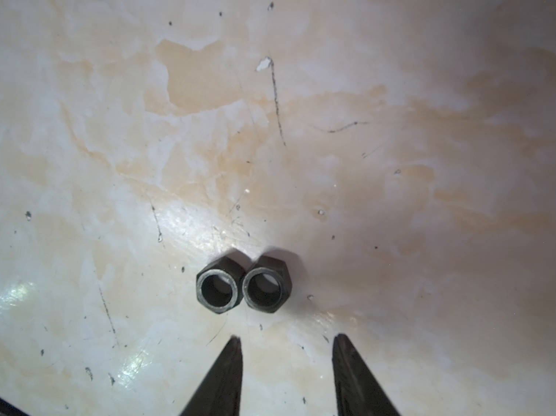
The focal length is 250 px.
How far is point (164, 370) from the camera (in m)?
0.137
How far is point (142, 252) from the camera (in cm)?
12.7
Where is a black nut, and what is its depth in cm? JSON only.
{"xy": [266, 285], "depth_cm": 12.1}
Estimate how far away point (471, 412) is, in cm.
11.9
